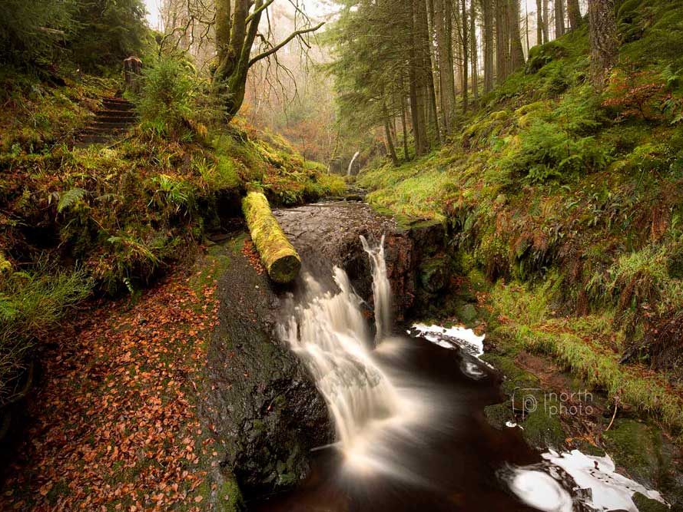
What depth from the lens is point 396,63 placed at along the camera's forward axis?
43.9ft

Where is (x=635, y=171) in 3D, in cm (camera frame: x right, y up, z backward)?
(520, 149, -561)

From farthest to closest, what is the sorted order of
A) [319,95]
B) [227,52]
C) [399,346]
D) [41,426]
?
1. [319,95]
2. [227,52]
3. [399,346]
4. [41,426]

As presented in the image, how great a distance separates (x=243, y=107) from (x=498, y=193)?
13080mm

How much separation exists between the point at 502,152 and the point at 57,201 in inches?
382

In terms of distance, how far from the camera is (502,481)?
3.84 metres

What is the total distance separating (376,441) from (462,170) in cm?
850

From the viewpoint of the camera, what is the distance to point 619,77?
7.31 meters

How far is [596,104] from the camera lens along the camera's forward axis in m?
6.92

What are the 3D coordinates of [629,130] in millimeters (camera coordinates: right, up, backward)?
(5799, 2519, -6397)

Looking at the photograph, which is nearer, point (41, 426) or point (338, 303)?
point (41, 426)

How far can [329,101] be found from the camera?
30233mm

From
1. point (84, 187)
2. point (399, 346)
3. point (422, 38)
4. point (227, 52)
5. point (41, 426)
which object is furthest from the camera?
point (422, 38)

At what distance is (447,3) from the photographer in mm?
14001

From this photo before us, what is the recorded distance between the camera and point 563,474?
149 inches

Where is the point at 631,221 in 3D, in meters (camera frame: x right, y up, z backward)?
(4.82, 0.57, -5.27)

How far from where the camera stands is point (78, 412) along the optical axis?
3479 millimetres

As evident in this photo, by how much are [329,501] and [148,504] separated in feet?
6.04

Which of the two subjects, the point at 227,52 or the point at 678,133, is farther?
the point at 227,52

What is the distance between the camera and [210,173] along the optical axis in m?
6.90

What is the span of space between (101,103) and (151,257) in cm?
585

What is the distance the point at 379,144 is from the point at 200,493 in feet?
86.1

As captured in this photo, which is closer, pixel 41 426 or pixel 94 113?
pixel 41 426
